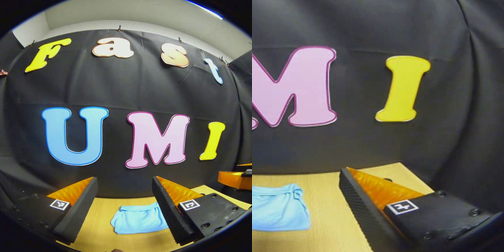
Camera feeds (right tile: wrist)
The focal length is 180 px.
The point at [356, 142] vs the black cloth wall at [290, 141], which is nearer the lens? Reply in plain English.
Between the point at [356, 142] and the black cloth wall at [290, 141], the lens is nearest to the black cloth wall at [290, 141].
Give the depth of the point at [320, 120] relative to the camera. Reply in plain English.
Looking through the camera, the point at [320, 120] is about 0.52 meters away.
Say how far the shirt at [274, 209] is from the black cloth wall at [290, 141]. Reply in plain English.
distance from the shirt at [274, 209] to the black cloth wall at [290, 141] is roughly 0.29 meters
Relative to the camera, is the point at [306, 92] nearer than the point at [395, 197]?
no
Quick one: depth of the shirt at [274, 209]? Reply in plain English.
Looking through the camera, the shirt at [274, 209] is about 0.46 meters away.
The point at [365, 89] and the point at [310, 3]: which of them is farther from the lens? Reply in plain English.
Depth comparison of the point at [365, 89] and the point at [310, 3]: the farther is the point at [365, 89].
